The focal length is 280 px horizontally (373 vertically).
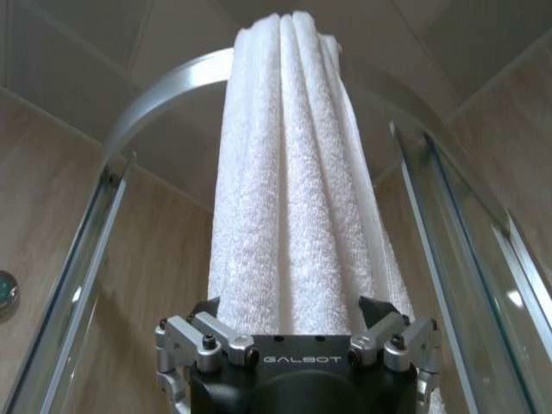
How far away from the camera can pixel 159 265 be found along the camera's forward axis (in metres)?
0.974

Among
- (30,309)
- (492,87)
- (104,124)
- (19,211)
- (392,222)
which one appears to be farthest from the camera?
(392,222)

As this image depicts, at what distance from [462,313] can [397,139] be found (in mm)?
268

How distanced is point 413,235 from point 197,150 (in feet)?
2.694

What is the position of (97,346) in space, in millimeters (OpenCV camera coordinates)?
(-502, 282, 774)

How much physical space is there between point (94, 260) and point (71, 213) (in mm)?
504

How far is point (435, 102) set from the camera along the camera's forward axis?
95.1cm

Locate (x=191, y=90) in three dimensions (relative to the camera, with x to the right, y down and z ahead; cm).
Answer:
(-14.9, -15.3, 48.0)

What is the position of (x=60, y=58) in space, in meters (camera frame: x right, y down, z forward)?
(-0.660, -0.345, 0.847)

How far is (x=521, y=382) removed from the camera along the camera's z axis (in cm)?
34.1

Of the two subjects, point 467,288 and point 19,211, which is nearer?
point 467,288

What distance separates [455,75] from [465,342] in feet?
2.448

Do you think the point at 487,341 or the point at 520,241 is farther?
the point at 520,241

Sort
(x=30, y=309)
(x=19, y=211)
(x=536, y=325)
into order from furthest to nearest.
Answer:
(x=19, y=211)
(x=30, y=309)
(x=536, y=325)

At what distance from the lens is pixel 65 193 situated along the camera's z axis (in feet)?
2.897

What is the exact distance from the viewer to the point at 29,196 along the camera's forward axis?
0.822 meters

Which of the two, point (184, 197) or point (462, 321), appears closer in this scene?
point (462, 321)

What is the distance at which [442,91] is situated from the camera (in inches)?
36.03

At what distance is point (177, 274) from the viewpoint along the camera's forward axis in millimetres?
1003

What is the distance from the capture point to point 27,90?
90.4 centimetres

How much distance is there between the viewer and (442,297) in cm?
39.2

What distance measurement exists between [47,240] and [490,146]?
134.6cm

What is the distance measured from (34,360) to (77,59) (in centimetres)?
73.9
